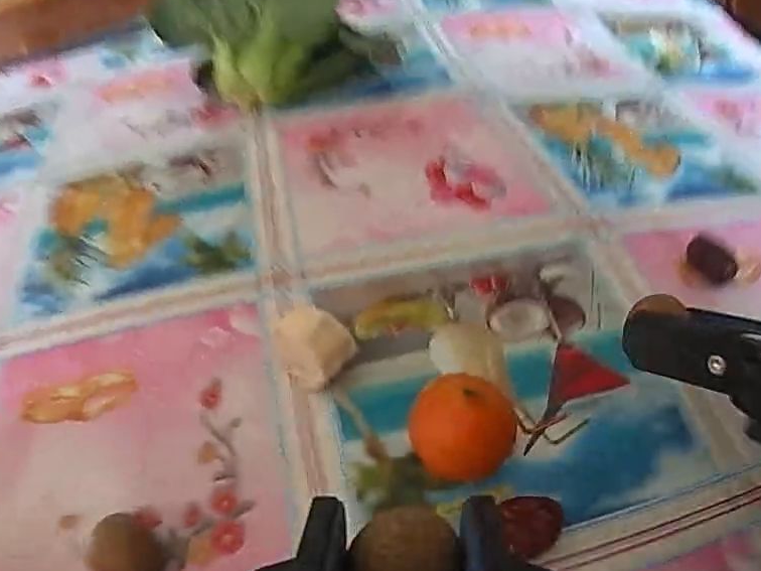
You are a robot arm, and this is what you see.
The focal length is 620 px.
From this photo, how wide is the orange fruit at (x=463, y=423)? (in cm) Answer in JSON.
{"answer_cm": 3.2}
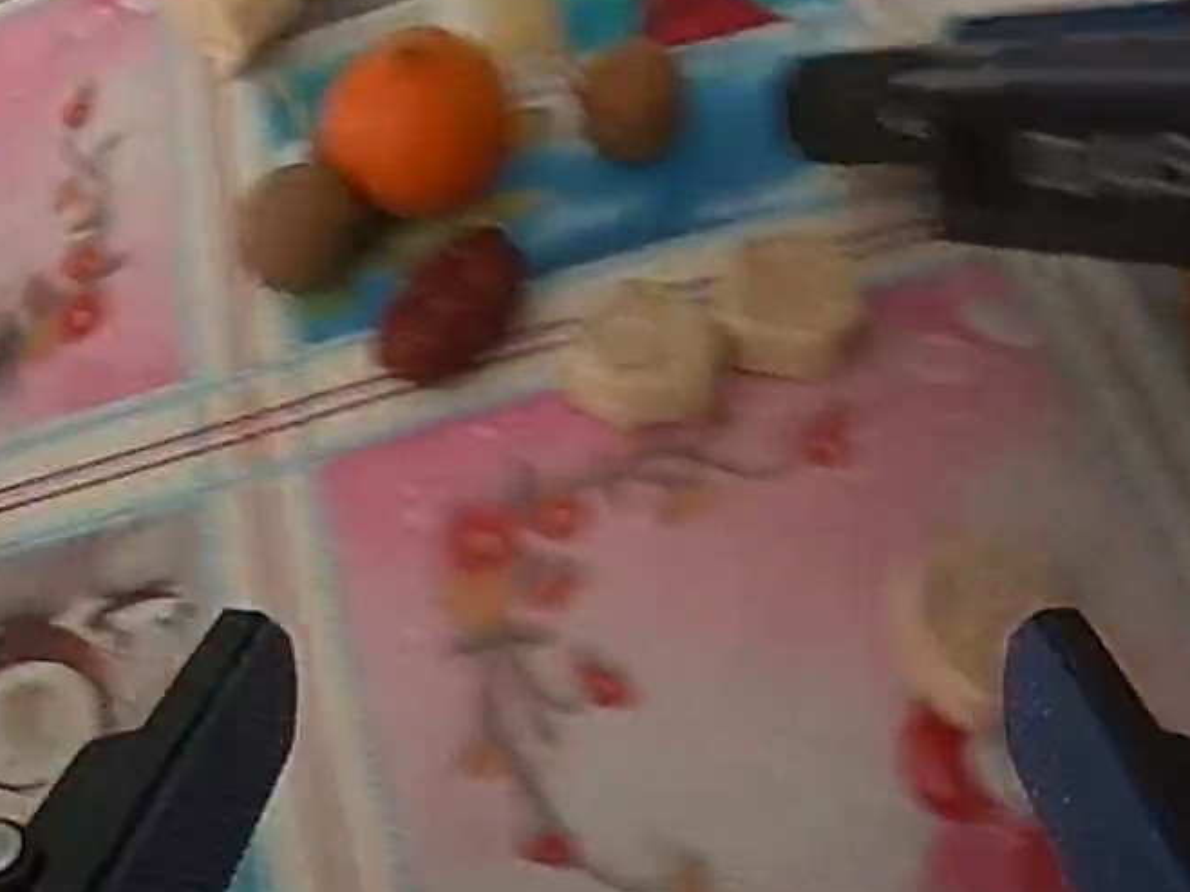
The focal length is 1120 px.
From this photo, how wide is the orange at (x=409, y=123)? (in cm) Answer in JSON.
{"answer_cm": 3.2}
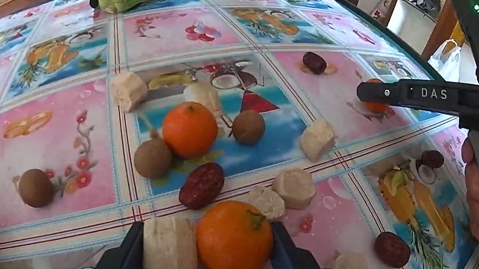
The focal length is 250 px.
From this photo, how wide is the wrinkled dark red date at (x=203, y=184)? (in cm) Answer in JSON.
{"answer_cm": 1.9}
